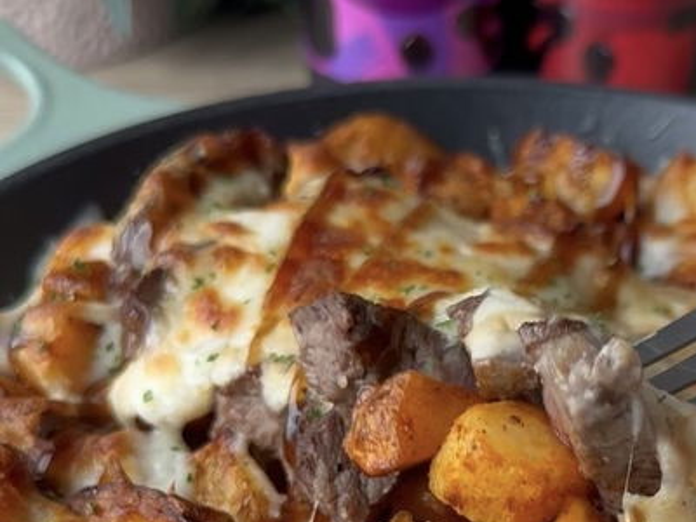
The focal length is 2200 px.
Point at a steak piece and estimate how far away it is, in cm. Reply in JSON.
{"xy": [336, 385], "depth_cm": 37.9}
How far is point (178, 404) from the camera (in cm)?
40.5
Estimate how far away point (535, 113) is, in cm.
51.4
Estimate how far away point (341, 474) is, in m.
0.381
